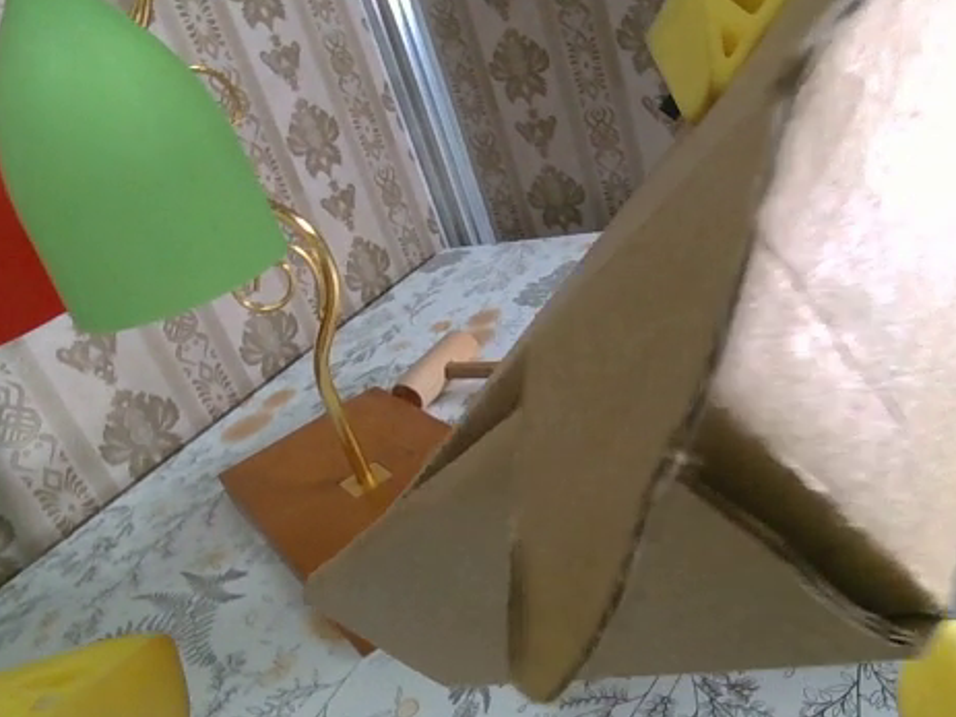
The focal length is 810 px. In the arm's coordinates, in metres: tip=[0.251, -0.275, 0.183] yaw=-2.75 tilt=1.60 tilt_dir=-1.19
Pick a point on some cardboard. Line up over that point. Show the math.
Cardboard: pixel (713, 468)
Where the gripper would land: below the picture
Offset right in the picture ≈ 0.024 m
Offset up in the picture ≈ -0.015 m (as if seen from straight overhead; perspective puts the point's pixel above the landing spot)
Picture right, in the arm's axes = (cos(yaw), sin(yaw)) = (cos(-2.75), sin(-2.75)) = (-0.924, -0.382)
Picture up, in the arm's axes = (-sin(yaw), cos(yaw)) = (0.382, -0.924)
Move = offset right × picture right + offset up × picture up = 0.024 × (-0.924, -0.382) + (-0.015) × (0.382, -0.924) = (-0.028, 0.005) m
Goal = tip + move = (0.251, -0.275) + (-0.028, 0.005) = (0.223, -0.270) m
Distance to move = √((-0.028)² + 0.005²) = 0.028 m
Lined up before the move (within 0.02 m)? 0.028 ≥ 0.02, so no
